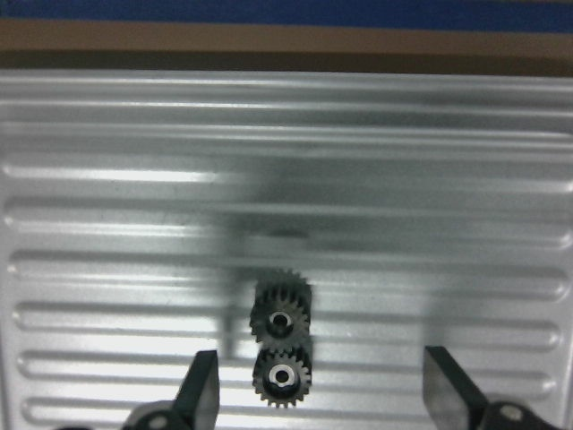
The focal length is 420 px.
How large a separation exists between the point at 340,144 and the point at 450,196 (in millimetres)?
43

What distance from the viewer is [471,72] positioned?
0.463 ft

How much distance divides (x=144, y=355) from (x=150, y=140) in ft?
0.272

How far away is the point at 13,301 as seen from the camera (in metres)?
0.161

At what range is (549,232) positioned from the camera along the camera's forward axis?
0.486ft

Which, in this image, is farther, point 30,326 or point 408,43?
point 30,326

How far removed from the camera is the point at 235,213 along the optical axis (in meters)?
0.152

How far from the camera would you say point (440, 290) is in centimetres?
15.3

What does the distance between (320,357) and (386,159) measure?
0.258 ft

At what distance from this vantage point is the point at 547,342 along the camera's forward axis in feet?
0.508

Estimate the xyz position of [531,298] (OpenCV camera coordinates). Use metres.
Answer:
(0.089, 0.031, 0.152)

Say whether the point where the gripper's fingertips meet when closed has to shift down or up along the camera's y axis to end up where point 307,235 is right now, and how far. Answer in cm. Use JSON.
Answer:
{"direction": "up", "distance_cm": 5.0}

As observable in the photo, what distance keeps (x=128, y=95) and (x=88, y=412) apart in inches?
4.96

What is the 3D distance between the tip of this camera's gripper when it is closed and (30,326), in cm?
11.4

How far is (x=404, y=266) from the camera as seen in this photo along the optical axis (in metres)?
0.152

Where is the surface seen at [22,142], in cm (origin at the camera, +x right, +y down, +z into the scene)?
(-9.7, -2.6, 15.1)

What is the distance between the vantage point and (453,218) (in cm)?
14.9

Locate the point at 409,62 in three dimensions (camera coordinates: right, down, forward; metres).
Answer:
(0.041, -0.052, 0.142)

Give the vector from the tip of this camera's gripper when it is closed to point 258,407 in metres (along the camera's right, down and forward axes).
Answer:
(-0.024, 0.018, 0.005)

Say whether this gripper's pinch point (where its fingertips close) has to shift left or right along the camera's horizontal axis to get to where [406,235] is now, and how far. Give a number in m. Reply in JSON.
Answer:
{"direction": "right", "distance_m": 0.031}

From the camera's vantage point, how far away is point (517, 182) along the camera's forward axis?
0.146 metres

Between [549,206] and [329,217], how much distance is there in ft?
0.254

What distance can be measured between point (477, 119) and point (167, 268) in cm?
12.3
